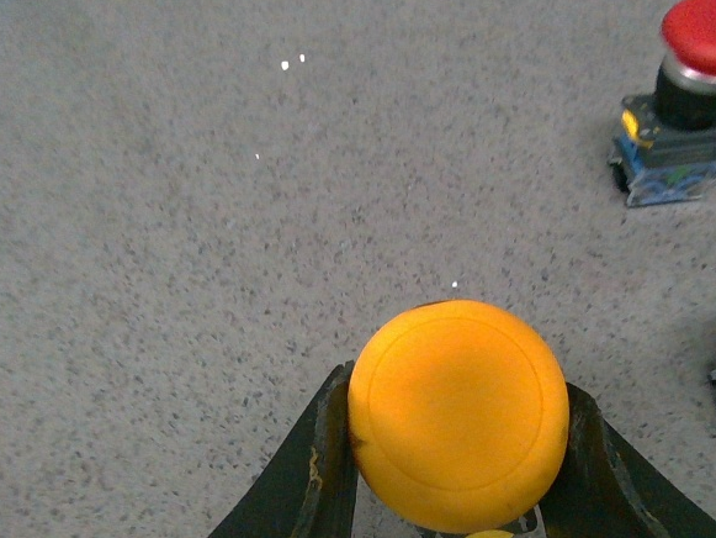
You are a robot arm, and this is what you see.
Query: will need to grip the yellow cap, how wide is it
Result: 35 millimeters
